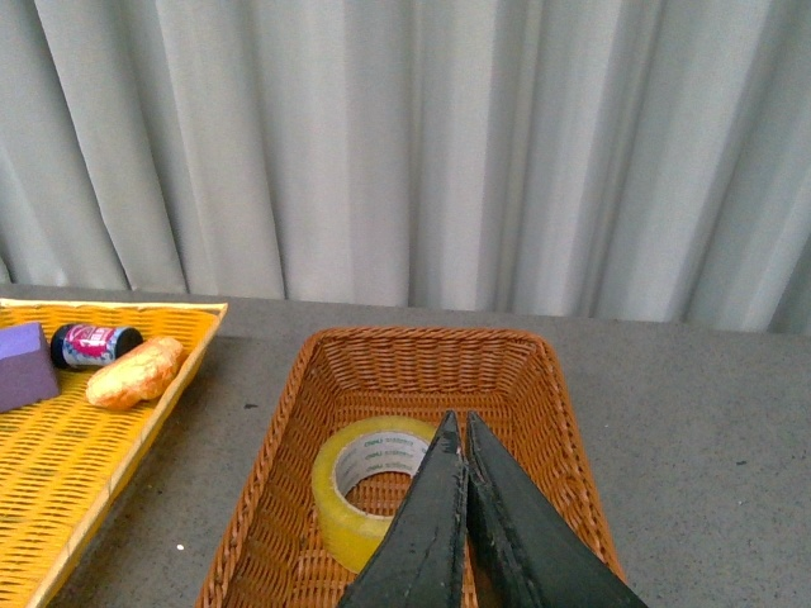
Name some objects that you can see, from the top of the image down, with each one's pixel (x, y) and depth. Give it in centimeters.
1. white curtain: [602, 158]; 57.2 cm
2. black can: [76, 345]; 52.6 cm
3. bread roll: [147, 370]; 47.5 cm
4. purple block: [28, 376]; 49.2 cm
5. yellow tape roll: [364, 449]; 39.5 cm
6. yellow plastic basket: [65, 460]; 44.3 cm
7. brown wicker tray: [271, 551]; 33.7 cm

